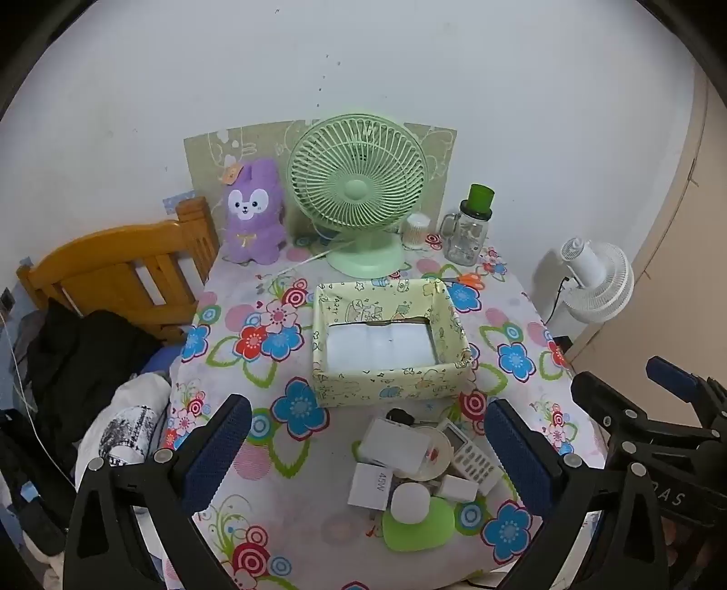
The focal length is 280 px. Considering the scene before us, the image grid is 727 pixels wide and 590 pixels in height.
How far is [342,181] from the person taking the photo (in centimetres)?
36.4

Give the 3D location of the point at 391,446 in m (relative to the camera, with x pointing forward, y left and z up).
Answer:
(0.308, -0.030, -0.155)

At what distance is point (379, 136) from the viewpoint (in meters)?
0.321

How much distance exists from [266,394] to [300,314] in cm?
16.0

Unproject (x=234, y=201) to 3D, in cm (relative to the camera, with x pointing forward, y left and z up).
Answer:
(48.8, 26.8, 23.4)

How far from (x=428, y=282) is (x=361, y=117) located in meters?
0.264

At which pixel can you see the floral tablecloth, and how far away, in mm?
(514, 359), 449 mm

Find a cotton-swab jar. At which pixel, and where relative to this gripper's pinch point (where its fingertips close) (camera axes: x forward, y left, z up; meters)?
(416, 229), offset (0.469, -0.113, 0.230)

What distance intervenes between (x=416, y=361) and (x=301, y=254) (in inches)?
13.83

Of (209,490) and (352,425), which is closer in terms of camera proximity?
(209,490)

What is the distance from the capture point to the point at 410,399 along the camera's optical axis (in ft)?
1.291

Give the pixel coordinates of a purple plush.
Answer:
(252,213)

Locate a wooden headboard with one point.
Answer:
(123,268)

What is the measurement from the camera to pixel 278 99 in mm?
401

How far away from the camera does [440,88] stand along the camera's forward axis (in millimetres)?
417

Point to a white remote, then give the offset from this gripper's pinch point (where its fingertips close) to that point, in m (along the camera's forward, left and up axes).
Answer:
[473, 456], offset (0.188, -0.142, -0.151)

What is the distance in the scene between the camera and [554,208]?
26.35 inches

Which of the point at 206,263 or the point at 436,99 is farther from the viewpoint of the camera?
the point at 206,263

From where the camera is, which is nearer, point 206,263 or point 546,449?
point 546,449

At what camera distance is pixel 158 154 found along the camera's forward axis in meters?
0.409

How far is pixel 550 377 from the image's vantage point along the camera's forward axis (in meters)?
0.423

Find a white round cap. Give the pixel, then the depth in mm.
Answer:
[410,502], 276 mm

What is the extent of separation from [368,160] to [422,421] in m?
0.372
